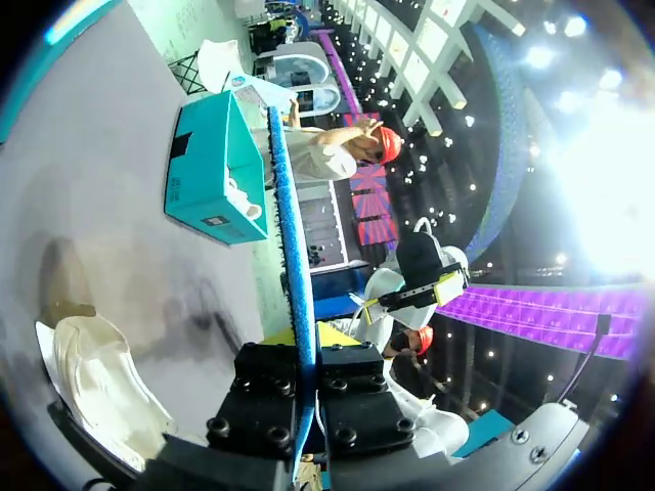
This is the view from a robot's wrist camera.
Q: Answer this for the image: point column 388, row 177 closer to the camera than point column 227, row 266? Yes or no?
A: no
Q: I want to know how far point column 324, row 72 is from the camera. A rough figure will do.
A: 3.86 metres
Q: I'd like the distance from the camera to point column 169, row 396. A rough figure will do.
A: 0.22 metres
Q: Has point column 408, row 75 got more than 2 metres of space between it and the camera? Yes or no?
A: yes
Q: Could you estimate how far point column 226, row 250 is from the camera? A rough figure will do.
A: 0.65 metres
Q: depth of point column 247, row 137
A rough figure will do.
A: 0.58 metres
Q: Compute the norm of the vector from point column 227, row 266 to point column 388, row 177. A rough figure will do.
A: 6.97 metres
